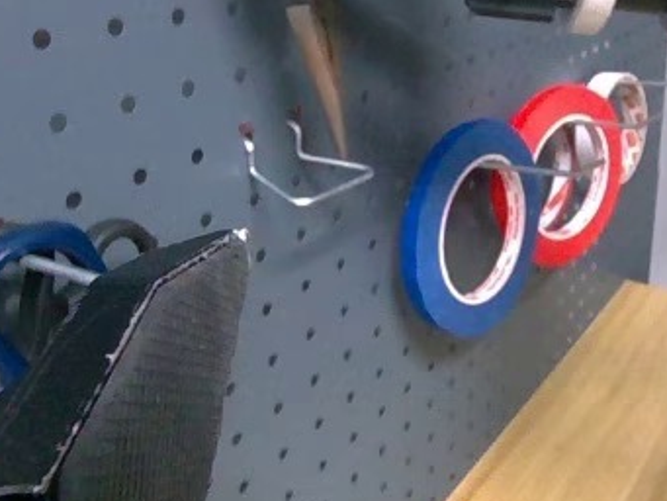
<question>Does the camera see the surface at (143, 208) at a greater distance than the surface at (589, 380)? (yes/no)</question>
<answer>No.</answer>
<question>how far away is the surface at (302, 382) from the camera in this shot
Measure in millimeters.</question>
<answer>Around 353 mm.</answer>
<question>How far away does the surface at (190, 186) sit from the point where this was shot? Measure in millimeters.</question>
<answer>Around 279 mm.</answer>
<question>How far would I have to move to get from the surface at (362, 370) to the surface at (298, 368) in a straight line? Measure in millimeters.</question>
<answer>Around 48 mm.</answer>
